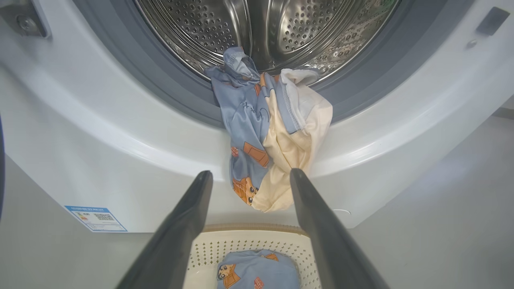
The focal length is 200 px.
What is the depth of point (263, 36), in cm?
49.3
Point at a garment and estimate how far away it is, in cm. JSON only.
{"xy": [261, 269], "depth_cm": 34.0}
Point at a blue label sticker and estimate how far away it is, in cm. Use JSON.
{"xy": [97, 218], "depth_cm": 31.8}
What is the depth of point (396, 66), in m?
0.194
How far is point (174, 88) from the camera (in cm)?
19.0
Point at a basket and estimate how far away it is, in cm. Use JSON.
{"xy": [223, 239], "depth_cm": 32.6}
